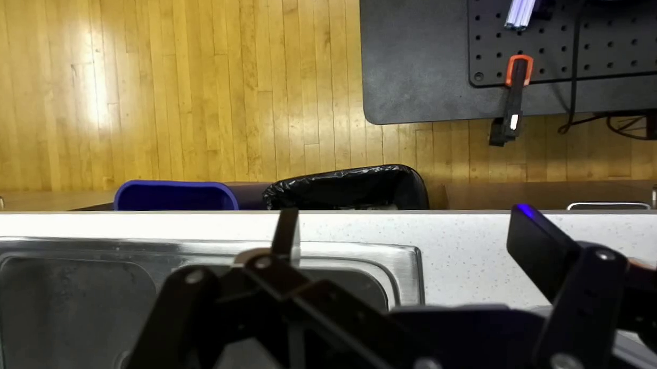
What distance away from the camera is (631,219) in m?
0.453

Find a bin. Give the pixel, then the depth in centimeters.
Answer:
(355, 188), 98.4 centimeters

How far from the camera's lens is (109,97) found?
1.565 meters

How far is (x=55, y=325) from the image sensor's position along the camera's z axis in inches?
27.13

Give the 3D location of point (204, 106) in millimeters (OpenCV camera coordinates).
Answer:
(-463, -292, 1457)

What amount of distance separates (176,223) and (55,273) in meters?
0.264

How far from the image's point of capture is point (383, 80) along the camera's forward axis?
55.6cm

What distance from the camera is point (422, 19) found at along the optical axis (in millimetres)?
540

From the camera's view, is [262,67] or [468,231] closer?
[468,231]

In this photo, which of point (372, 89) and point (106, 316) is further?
point (106, 316)

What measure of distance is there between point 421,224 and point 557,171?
887 millimetres

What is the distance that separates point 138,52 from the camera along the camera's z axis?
151.1 cm

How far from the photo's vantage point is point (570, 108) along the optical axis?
523 millimetres

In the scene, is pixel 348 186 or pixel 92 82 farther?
pixel 92 82

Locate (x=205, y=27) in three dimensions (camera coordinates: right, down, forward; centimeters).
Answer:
(-45.0, -57.3, 143.0)

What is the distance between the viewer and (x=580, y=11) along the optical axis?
0.504 metres

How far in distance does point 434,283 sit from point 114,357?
56.2cm

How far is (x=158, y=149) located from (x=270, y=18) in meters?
0.660
